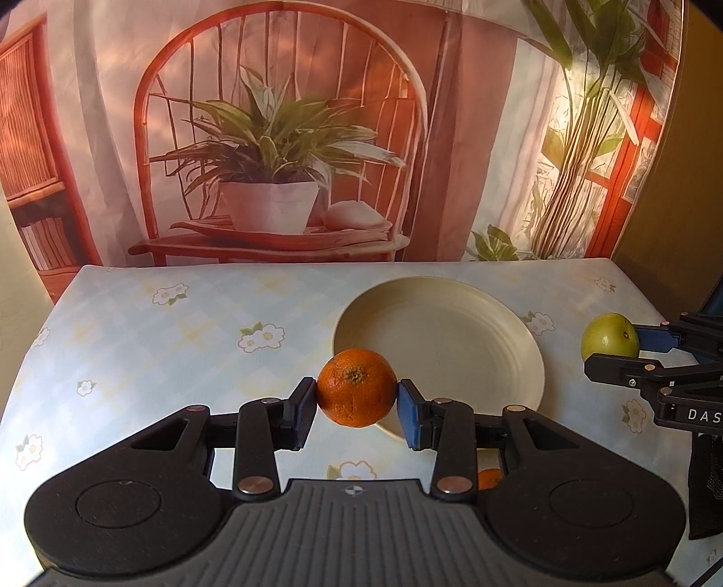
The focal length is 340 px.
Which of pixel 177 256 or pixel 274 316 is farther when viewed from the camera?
pixel 177 256

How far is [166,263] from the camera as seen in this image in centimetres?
51.3

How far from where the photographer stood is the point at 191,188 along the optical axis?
42.5cm

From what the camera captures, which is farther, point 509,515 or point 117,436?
point 117,436

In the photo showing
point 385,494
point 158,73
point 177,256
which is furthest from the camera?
point 177,256

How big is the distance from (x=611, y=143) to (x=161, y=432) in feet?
2.260

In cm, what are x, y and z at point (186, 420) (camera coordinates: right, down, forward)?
(-4.8, 3.3, 8.5)

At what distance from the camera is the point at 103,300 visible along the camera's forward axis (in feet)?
1.108

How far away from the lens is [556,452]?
6.4cm

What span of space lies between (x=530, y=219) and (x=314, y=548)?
615 mm

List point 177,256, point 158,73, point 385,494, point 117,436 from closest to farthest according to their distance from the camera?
1. point 385,494
2. point 117,436
3. point 158,73
4. point 177,256

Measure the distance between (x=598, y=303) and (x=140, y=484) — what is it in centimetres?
51.7

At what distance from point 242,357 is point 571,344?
1.165 feet

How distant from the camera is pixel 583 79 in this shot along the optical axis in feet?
1.118

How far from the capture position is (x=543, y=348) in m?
0.323

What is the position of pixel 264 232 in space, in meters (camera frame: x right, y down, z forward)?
(-0.133, -0.109, 0.486)

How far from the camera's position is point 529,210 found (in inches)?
20.31

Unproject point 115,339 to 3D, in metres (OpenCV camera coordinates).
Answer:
(-0.256, 0.038, 0.296)

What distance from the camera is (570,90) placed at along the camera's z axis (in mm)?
360

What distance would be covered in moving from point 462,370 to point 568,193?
0.431m

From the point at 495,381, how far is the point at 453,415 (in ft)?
0.712

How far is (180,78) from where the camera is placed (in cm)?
30.9

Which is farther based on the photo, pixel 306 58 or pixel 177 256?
pixel 177 256
